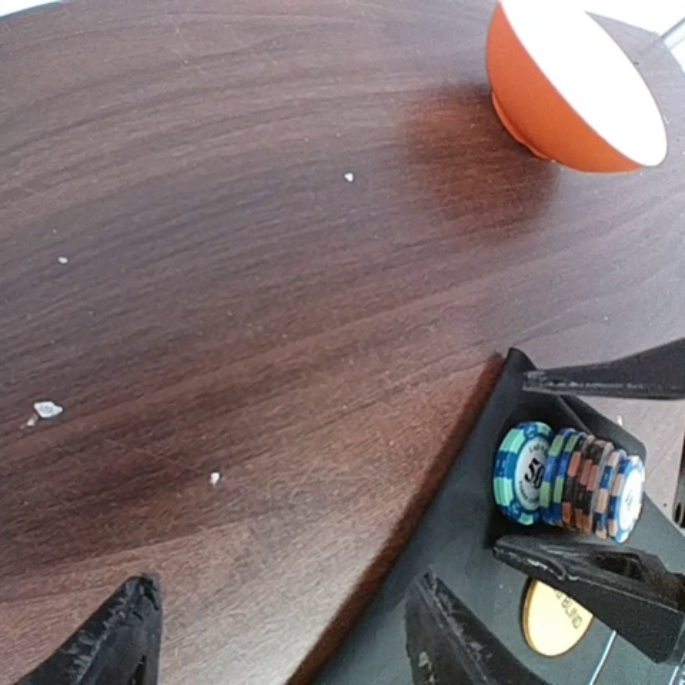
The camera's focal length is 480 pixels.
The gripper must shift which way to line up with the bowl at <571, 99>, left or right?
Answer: Right, judging by the image.
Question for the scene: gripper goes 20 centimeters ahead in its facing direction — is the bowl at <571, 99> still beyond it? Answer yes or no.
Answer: No.
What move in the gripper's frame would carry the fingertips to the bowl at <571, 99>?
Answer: Move 12.0 centimeters right, 11.9 centimeters up and 12.6 centimeters forward.
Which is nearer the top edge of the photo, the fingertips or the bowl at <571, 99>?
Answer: The bowl at <571, 99> is nearer the top of the photo than the fingertips.
